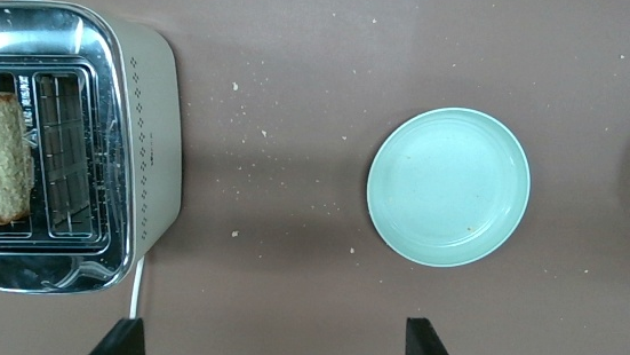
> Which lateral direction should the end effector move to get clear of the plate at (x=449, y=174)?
left
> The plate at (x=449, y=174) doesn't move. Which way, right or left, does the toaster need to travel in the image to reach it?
right
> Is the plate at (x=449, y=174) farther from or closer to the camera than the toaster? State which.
farther
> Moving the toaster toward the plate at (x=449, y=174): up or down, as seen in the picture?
down
